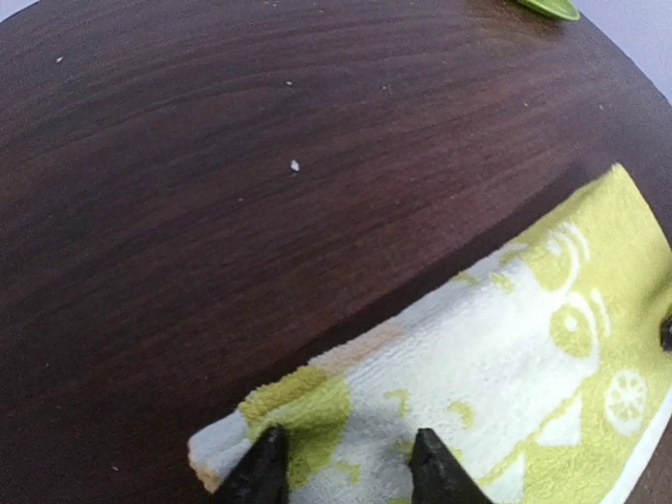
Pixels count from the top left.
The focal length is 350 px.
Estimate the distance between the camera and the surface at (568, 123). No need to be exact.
Around 0.20m.
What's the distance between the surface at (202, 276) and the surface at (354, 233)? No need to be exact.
Around 0.06m.
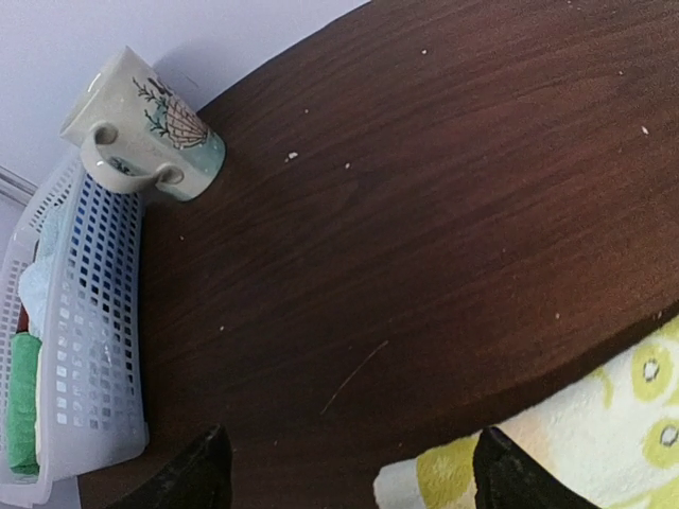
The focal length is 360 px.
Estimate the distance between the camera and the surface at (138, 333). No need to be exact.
Around 0.29m.
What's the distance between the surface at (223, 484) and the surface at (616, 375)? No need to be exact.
Around 0.16m.
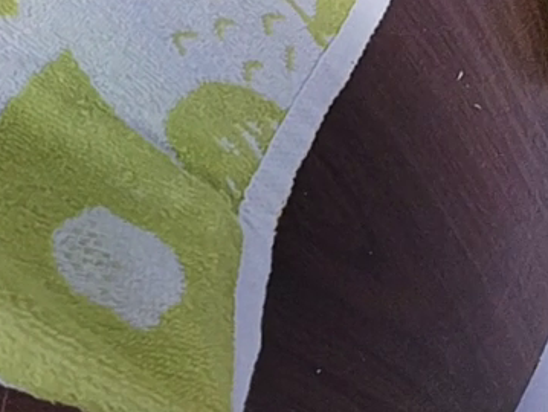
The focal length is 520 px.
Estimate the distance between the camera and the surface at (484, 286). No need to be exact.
Around 0.29m.
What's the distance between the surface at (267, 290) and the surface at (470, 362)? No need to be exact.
Around 0.18m.
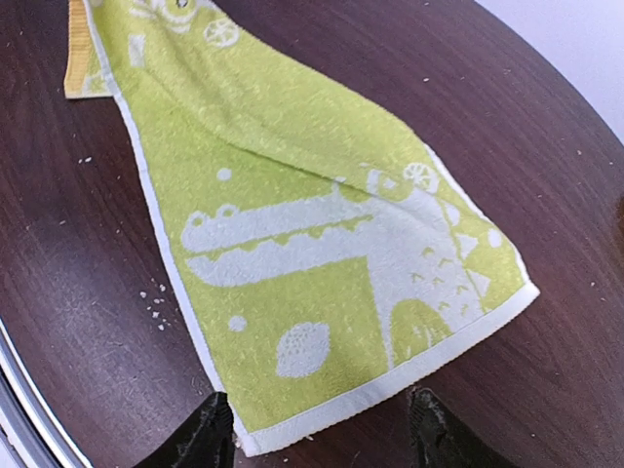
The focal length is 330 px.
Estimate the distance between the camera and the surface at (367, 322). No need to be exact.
Around 0.20m.
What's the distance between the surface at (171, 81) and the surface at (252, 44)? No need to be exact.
Around 0.08m.
